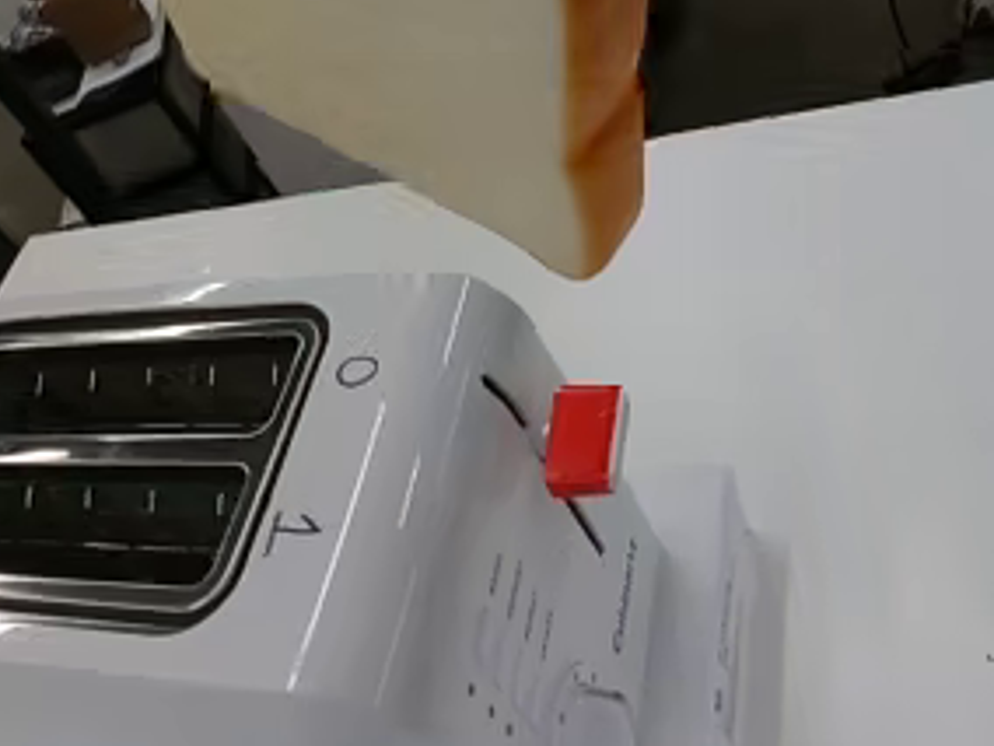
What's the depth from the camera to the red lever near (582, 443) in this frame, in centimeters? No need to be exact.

The depth of the red lever near (582, 443) is 31 cm.

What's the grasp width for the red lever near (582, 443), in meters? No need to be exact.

In reality, the red lever near (582, 443) is 0.02 m wide.

